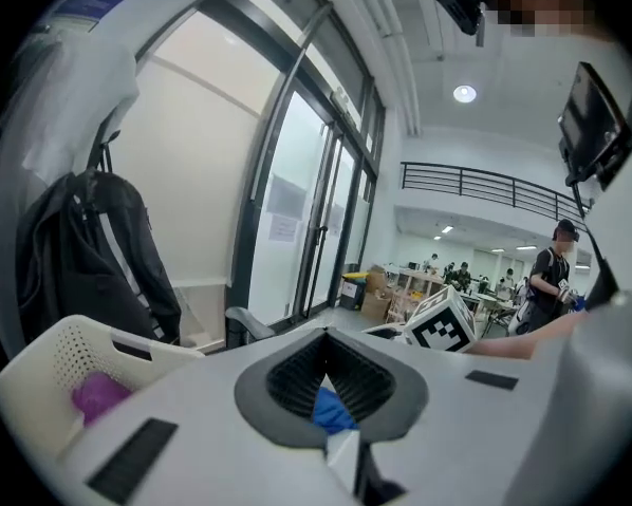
From this vantage point, how far off is the spot at 442,243? Use feet. Roughly is fine.
14 ft, roughly.
Pick the farther one: the spot at 243,275 or the spot at 403,217.
Farther: the spot at 403,217
Please report the distance between the lens and the spot at 422,259. Use feet. Roughly is fine.
Roughly 15 ft from the viewpoint.
